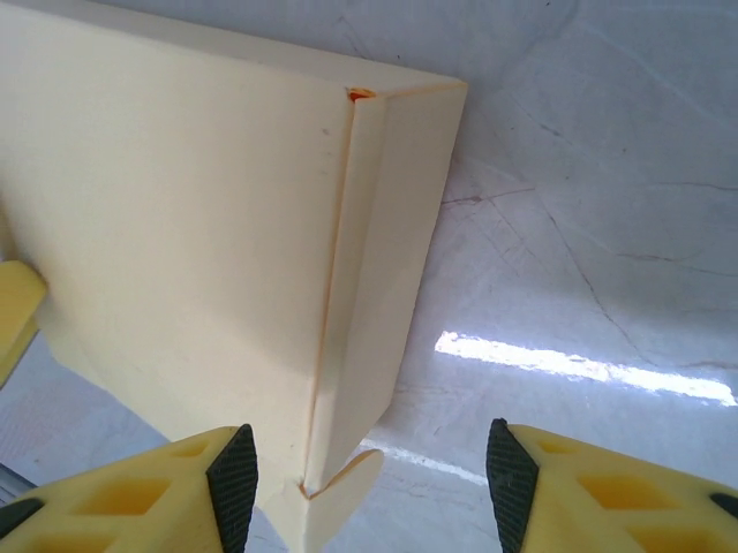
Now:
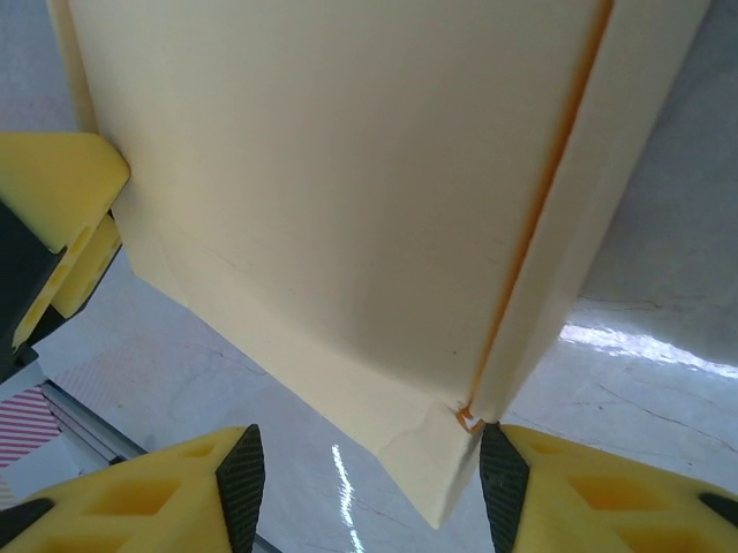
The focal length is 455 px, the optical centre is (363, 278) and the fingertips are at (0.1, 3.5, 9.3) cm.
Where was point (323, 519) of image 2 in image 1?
out of view
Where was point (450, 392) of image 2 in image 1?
[293, 471]
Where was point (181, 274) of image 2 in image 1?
[95, 364]
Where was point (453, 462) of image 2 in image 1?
[303, 519]
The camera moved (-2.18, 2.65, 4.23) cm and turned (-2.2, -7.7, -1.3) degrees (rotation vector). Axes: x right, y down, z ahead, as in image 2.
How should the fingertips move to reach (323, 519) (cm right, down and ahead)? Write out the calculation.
Match in image 1: out of view, so can't triangulate
Depth by eye ≈ 24.1 cm
Right of the camera = (x − centre x) × depth / focal length = (323 − 363) × 24.1 / 455 = -2.1 cm
Down from the camera = (y − centre y) × depth / focal length = (519 − 278) × 24.1 / 455 = 12.8 cm
From the fingertips = (right, down, depth) − fingertips = (-2.1, 12.8, 24.1) − (0.1, 3.5, 9.3) = (-2.2, 9.3, 14.8) cm
If I closed now, would that point be between the fingertips? no
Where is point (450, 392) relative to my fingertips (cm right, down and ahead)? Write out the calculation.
Match in image 1: (293, 471)
Lens distortion: small
Corrected for the turn = (293, 471) rotated by (2.2, 7.7, 1.3) degrees = (351, 448)
Disparity in x = 351 − 450 = -99 px
Pixels from centre = 351 − 363 = -12 px
Depth = (focal length × move right − pixels from centre × move ahead) / disparity = (455 × (-2.18) − (-12) × 4.23) / (-99) = (-991.9 − (-50.76)) / (-99) = -941.14 / (-99) = 9.5 cm
Right of the camera = (x − centre x) × depth / focal length = (450 − 363) × 9.5 / 455 = 1.8 cm
Down from the camera = (y − centre y) × depth / focal length = (392 − 278) × 9.5 / 455 = 2.4 cm
From the fingertips = (right, down, depth) − fingertips = (1.8, 2.4, 9.5) − (0.1, 3.5, 9.3) = (1.7, -1.1, 0.2) cm
If I closed now, would that point be between the fingertips? maybe
